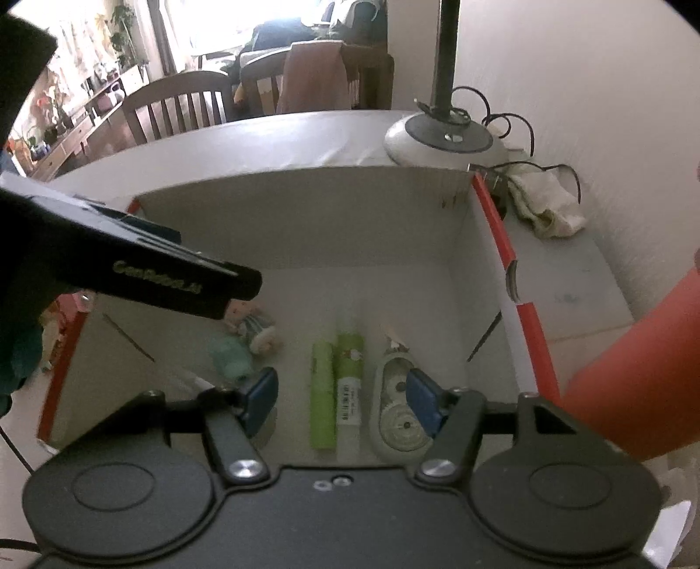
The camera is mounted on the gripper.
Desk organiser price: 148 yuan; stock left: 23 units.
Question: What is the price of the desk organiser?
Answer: The desk organiser costs 148 yuan.

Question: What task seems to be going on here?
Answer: A gripper seems to be reaching in to pick up or sort small items.

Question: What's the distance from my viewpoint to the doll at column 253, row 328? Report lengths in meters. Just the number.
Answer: 0.246

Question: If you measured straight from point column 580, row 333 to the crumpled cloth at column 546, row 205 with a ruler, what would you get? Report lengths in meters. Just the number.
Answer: 0.173

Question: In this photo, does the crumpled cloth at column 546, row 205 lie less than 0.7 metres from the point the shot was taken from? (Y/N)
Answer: Y

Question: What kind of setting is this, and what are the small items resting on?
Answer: It is a room in a home, and the small items rest in an open white box with red edges on a table.

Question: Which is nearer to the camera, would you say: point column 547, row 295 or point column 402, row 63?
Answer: point column 547, row 295

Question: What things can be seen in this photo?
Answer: Open box, green tubes, correction-tape-like item, small doll, lamp base, chairs, cloth, gripper

